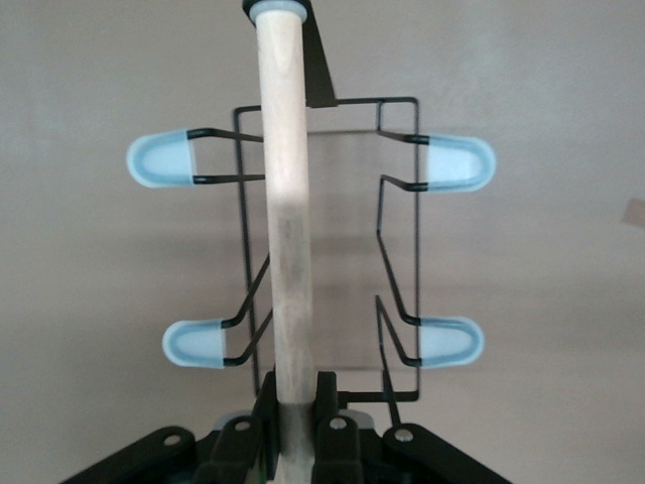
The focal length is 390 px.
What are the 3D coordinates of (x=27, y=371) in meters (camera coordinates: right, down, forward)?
(-0.335, 0.141, 0.436)

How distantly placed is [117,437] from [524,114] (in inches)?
21.34

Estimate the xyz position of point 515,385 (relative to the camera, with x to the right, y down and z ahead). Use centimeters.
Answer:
(19.2, 14.1, 39.1)

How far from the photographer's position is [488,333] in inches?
15.10

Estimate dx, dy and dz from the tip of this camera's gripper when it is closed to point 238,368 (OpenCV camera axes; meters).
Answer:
(-0.082, 0.067, 0.249)

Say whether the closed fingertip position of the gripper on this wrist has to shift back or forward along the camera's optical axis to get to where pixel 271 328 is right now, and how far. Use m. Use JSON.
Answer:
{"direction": "forward", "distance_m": 0.236}

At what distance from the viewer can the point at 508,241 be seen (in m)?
0.366

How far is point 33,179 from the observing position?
1.288 ft

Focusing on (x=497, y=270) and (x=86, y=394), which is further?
(x=86, y=394)

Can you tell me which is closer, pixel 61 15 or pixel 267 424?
pixel 267 424

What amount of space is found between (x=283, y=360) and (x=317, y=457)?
3.8cm

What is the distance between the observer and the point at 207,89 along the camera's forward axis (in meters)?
0.362

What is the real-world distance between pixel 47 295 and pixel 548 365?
0.525 m

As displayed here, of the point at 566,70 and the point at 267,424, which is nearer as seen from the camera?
the point at 267,424

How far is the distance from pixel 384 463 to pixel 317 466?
0.025m

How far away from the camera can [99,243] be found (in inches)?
15.74

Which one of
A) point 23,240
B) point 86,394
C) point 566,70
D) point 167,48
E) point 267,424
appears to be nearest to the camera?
point 267,424

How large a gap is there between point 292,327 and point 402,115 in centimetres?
27.9

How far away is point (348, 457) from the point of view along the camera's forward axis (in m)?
0.096

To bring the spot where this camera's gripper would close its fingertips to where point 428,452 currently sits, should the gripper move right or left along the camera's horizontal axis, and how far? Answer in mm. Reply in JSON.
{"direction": "right", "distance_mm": 37}

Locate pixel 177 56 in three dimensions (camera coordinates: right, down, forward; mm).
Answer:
(-137, -175, 359)

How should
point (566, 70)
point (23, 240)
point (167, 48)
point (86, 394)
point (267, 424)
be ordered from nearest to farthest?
point (267, 424) < point (566, 70) < point (167, 48) < point (23, 240) < point (86, 394)

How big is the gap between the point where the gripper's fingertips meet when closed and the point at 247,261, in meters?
0.240

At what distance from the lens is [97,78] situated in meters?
0.368

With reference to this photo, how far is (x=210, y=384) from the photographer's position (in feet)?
1.377

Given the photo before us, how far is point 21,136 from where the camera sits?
1.263 feet

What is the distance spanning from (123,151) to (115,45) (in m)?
0.096
